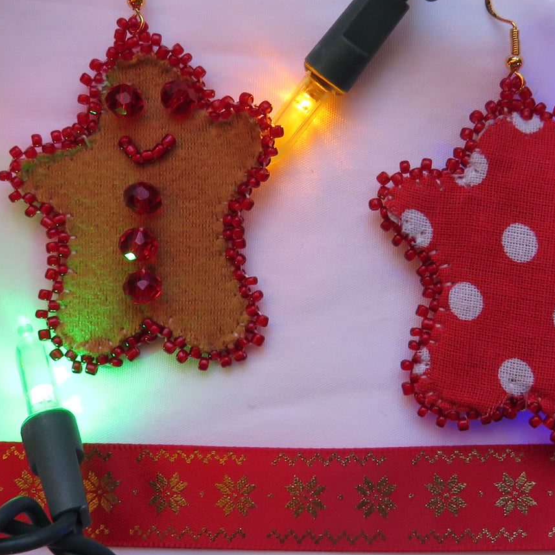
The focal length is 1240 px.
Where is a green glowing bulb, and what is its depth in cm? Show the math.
Pixel: (35, 371)
Edge pixels: (22, 317), (43, 410)
Apparent span = sqrt((43 - 22)^2 + (410 - 317)^2) = 95 px
True span: about 1.5 cm
Distance from the camera = focal length * true span / apparent span = 1240 * 1.5 / 95 = 19.6 cm
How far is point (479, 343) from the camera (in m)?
0.194
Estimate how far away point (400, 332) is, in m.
0.199
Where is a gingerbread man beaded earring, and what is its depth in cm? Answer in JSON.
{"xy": [523, 270], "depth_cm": 19.6}
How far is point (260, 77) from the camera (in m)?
0.205
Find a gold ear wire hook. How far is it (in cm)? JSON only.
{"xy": [514, 28], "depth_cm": 20.4}
